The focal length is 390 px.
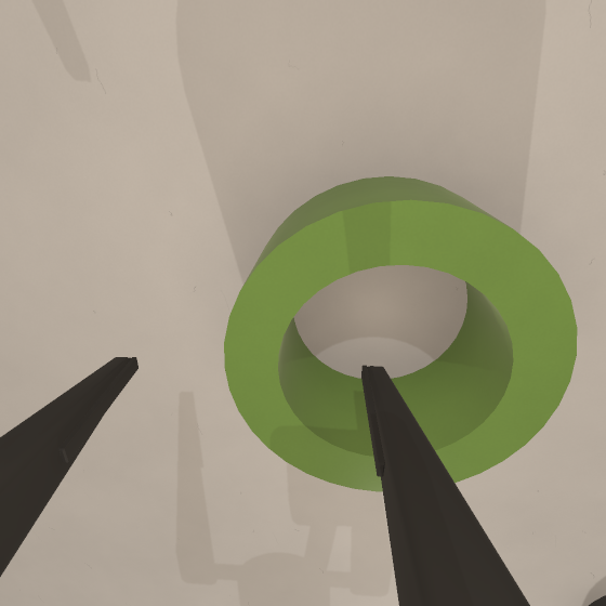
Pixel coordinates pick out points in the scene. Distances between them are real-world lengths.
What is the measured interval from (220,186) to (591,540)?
27.9cm

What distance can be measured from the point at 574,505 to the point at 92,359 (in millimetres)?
269

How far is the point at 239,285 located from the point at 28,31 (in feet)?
0.383

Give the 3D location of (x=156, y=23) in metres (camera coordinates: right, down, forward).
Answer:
(-0.050, -0.096, 0.133)

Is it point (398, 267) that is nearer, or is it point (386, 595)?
point (398, 267)

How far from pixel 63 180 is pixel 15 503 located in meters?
0.125

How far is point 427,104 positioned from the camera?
0.136m

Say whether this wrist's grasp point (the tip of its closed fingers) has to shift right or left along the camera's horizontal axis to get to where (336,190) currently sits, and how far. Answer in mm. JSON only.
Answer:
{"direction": "right", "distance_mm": 31}

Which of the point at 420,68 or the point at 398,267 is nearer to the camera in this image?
the point at 420,68

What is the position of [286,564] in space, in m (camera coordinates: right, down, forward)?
(-0.011, 0.173, 0.256)

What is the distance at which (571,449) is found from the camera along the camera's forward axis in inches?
7.74

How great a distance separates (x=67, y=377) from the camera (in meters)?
0.203

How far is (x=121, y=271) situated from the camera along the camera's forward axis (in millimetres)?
174

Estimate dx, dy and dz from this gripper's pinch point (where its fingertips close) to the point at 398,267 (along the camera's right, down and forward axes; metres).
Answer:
(0.059, -0.037, 0.027)

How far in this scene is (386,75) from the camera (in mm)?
134

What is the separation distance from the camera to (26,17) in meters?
0.135

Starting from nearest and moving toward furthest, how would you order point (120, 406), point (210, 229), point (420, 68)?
point (420, 68) → point (210, 229) → point (120, 406)

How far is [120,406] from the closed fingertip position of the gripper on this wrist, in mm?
112

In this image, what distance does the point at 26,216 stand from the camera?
167 mm

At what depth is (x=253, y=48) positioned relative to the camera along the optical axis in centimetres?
13.3

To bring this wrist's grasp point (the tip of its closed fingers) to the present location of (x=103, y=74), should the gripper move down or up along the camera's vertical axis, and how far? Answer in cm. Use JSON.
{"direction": "up", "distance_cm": 10.5}

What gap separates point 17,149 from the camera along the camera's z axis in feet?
0.507

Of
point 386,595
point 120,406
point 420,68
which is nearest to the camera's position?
point 420,68

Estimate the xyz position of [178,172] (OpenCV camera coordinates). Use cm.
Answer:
(-4.9, -5.2, 15.3)

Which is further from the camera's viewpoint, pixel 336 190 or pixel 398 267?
pixel 398 267

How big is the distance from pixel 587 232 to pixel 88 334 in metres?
0.223

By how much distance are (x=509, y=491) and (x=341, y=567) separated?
0.119 m
